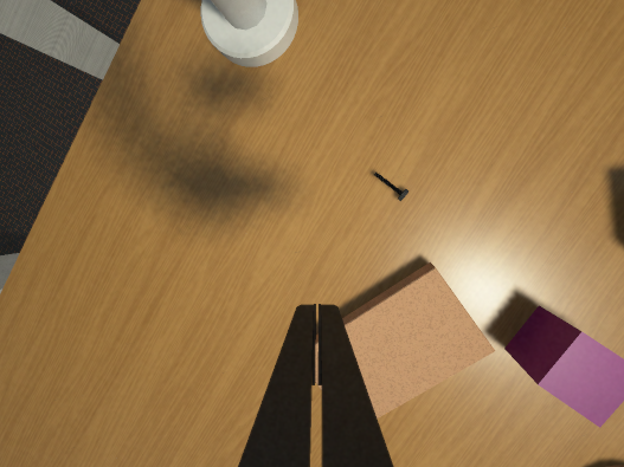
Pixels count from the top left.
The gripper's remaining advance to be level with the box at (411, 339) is 9.2 cm.
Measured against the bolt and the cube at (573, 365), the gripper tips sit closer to the bolt.
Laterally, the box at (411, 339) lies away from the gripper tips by 7.9 cm right.
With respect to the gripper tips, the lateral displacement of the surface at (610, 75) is 24.5 cm right.
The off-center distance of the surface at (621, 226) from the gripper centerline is 25.6 cm right.
